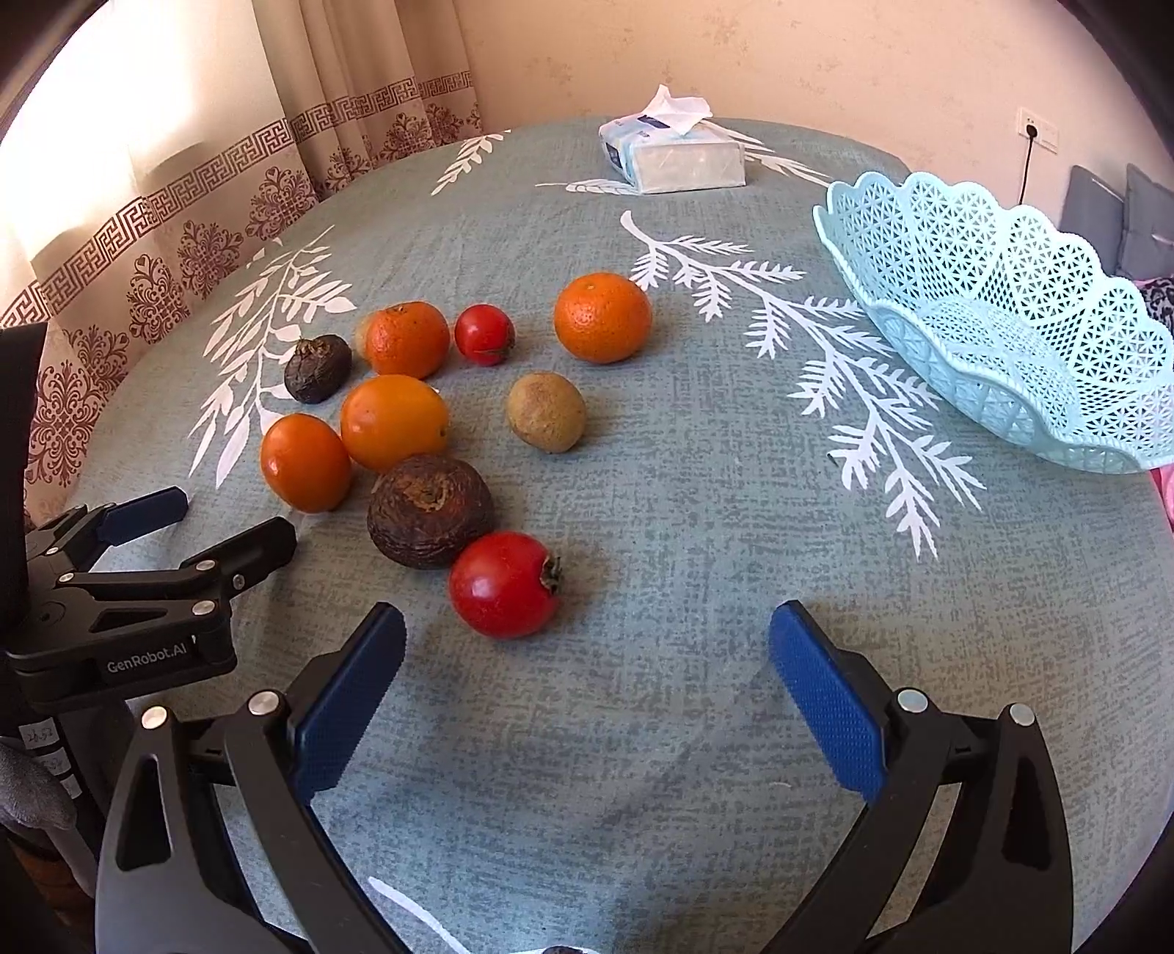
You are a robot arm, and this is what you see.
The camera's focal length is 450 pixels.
Is the tan fruit at pixel <544, 405> positioned nearer to the camera than the tissue box at pixel <658, 160>, or farther away from it? Answer with closer or farther. Return JSON.
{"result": "closer"}
The tomato at pixel <503, 584> is where the tissue box at pixel <658, 160> needs to go. Does it have to move closer to the camera or farther from the camera? Return JSON.
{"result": "closer"}
Should the tomato at pixel <503, 584> go down or up in the frame in order to reach the tan fruit at pixel <544, 405>? Return JSON.
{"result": "up"}
quick one: in the image, would the tissue box at pixel <658, 160> go down or up to get to the tomato at pixel <503, 584>? Return JSON.
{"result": "down"}
Is the tan fruit at pixel <544, 405> too wide to fit between gripper fingers opened all the way to 40 mm? Return JSON.
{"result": false}
